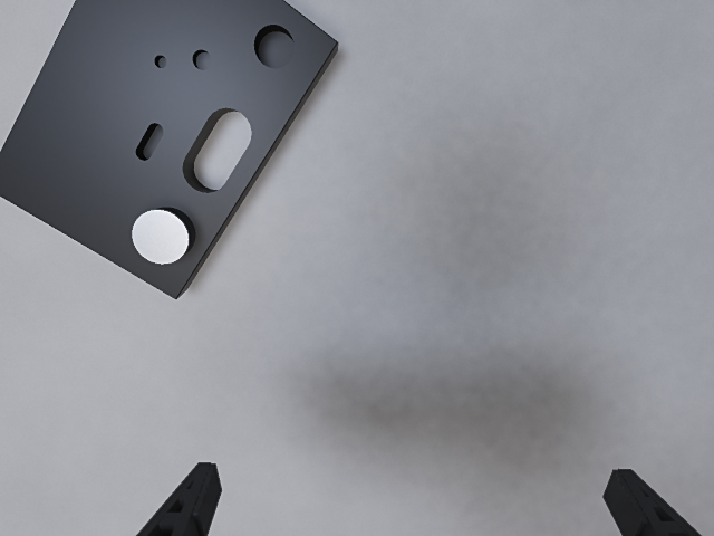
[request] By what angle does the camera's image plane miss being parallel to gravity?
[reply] about 75 deg
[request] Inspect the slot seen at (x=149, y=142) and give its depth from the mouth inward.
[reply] about 0.7 cm
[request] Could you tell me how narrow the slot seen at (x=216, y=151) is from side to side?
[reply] about 1.8 cm
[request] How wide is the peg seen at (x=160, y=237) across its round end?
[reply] about 2.1 cm
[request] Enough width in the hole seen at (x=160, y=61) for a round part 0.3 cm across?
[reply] yes
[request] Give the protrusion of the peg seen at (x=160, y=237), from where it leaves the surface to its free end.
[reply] about 1.0 cm
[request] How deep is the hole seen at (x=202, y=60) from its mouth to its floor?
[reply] about 0.5 cm
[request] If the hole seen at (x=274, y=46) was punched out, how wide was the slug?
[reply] about 1.5 cm
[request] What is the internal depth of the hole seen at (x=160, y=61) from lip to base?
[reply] about 0.4 cm
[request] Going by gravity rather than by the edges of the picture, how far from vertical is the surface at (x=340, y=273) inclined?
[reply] about 90 deg
